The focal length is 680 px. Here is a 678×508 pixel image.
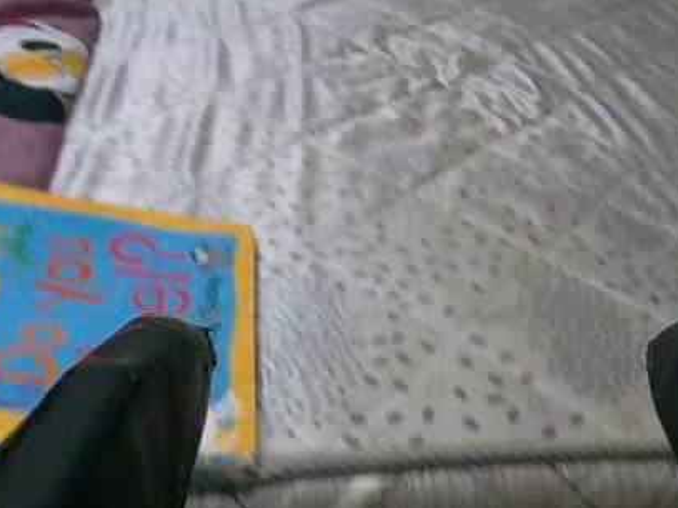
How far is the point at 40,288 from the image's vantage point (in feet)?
1.061

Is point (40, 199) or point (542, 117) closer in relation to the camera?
point (40, 199)

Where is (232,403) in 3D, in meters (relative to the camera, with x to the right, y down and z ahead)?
(-0.046, 0.065, 0.294)

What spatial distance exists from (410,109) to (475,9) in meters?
0.301

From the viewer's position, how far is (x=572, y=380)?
1.104ft

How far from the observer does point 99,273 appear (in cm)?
34.3

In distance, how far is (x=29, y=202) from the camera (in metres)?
0.369

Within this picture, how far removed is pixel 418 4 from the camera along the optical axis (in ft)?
2.568

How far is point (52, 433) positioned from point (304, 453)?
0.767 ft

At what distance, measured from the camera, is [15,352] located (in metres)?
0.291

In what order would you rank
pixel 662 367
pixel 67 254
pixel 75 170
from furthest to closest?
pixel 75 170 → pixel 67 254 → pixel 662 367

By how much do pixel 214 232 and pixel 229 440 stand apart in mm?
146

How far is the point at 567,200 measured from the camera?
47.6cm

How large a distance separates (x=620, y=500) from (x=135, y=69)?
0.471m

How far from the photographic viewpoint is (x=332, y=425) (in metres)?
0.301

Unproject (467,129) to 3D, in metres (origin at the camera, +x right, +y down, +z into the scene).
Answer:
(0.104, -0.100, 0.546)

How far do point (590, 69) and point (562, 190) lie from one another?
26.8 cm

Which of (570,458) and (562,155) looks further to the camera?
(562,155)

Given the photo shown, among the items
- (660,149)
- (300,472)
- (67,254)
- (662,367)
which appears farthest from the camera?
(660,149)

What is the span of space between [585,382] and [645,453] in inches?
1.80

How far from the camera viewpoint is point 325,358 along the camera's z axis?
1.092ft

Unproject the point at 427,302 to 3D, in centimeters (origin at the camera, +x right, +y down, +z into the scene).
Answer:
(5.0, 2.7, 37.3)
